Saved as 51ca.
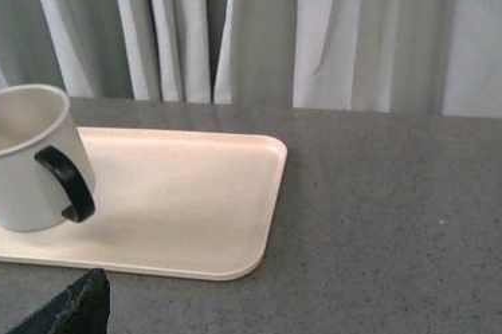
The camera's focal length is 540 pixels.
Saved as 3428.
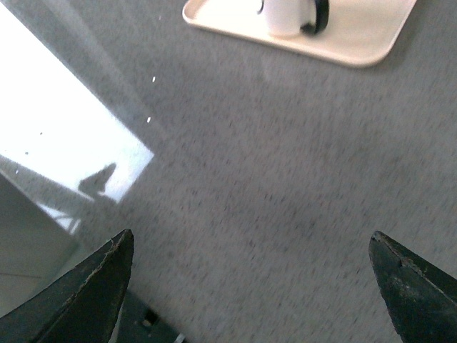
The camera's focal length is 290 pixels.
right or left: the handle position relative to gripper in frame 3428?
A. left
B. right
B.
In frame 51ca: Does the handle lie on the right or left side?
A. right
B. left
B.
